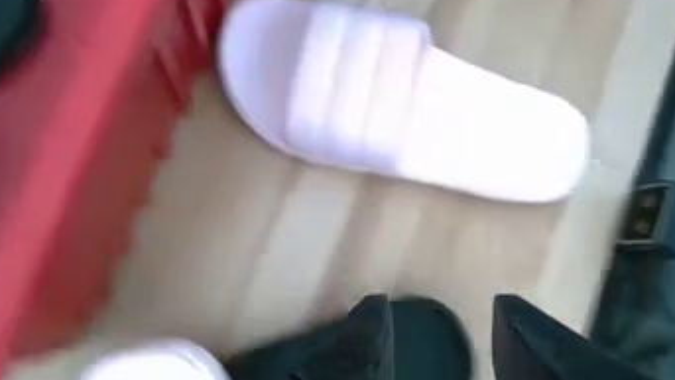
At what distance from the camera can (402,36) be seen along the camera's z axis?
0.384 m

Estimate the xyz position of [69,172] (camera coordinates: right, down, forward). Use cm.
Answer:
(-8.6, -0.6, 21.3)

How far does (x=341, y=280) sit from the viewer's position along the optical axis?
16.48 inches

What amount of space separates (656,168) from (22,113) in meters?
0.435

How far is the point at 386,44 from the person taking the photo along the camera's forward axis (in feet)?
1.257

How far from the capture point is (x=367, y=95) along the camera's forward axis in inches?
14.98

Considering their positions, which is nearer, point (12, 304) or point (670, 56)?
point (12, 304)

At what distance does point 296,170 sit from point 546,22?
216 mm

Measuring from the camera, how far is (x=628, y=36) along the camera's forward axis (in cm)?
46.9

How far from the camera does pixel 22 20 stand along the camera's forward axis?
1.335 ft

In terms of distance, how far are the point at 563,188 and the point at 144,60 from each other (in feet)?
0.950

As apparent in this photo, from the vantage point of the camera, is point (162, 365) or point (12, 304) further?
point (162, 365)

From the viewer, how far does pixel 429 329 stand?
383mm

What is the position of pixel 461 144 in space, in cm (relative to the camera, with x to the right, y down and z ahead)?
(8.1, -2.9, 41.2)

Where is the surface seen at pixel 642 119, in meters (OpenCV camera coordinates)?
(0.228, -0.053, 0.459)

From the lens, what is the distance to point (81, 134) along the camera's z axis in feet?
0.705

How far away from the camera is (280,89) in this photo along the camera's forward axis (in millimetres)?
400

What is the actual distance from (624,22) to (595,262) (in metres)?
0.185

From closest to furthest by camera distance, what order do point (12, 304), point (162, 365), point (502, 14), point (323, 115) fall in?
point (12, 304) < point (162, 365) < point (323, 115) < point (502, 14)

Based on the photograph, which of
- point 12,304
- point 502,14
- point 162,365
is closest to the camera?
point 12,304

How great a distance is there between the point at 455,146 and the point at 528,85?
89 mm

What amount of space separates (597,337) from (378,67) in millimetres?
239

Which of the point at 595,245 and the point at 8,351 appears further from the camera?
the point at 595,245
